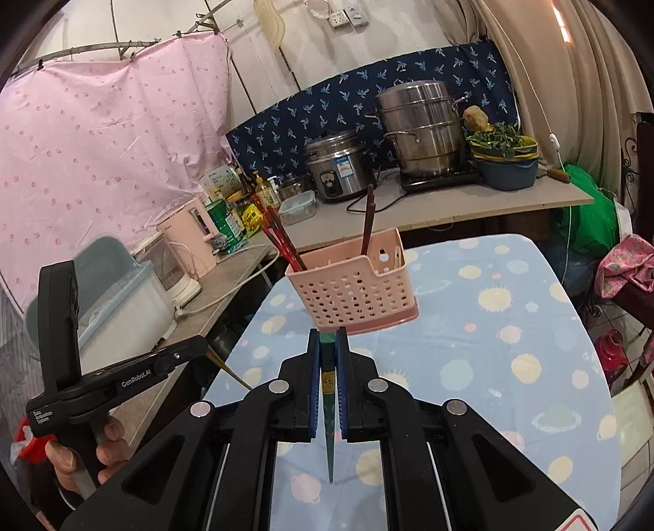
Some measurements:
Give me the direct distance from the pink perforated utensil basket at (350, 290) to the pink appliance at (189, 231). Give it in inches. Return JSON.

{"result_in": 25.1}

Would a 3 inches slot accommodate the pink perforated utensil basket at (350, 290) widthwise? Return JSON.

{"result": false}

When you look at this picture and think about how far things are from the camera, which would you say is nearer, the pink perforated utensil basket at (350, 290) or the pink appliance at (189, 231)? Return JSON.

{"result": "pink perforated utensil basket"}

